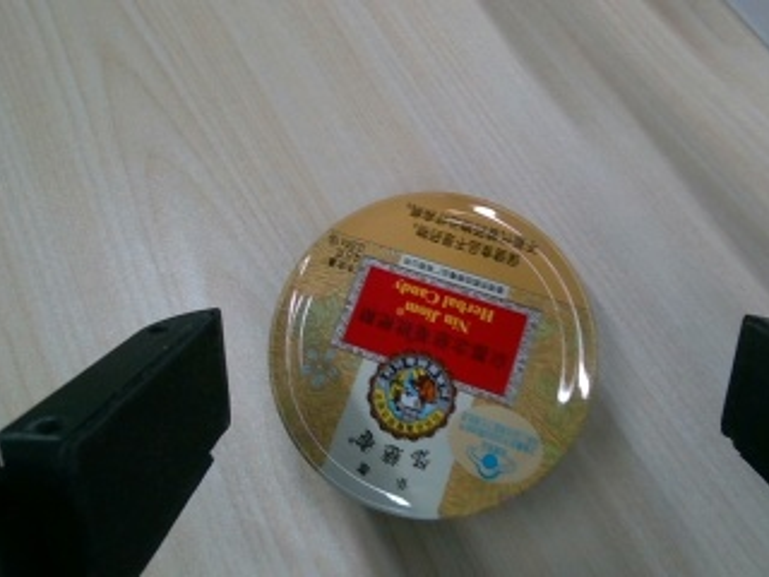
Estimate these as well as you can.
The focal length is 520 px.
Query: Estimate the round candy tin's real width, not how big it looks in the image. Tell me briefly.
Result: The width of the round candy tin is 2.7 inches.
